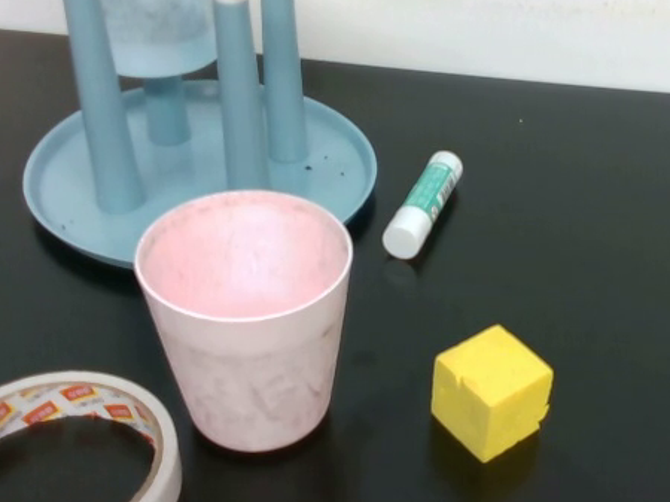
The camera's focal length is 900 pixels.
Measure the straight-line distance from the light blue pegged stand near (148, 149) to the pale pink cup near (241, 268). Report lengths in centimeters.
My estimate is 16.9 cm.
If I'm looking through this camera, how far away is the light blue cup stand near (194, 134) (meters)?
Somewhere near 0.510 m.
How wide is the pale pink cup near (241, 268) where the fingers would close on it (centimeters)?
About 6.8 cm, judging by the image.
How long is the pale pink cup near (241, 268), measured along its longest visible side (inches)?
3.9 in or so.
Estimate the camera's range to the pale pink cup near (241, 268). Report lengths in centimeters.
It's 36.1 cm away.
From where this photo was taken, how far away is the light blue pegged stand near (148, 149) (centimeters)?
The depth is 49.3 cm.
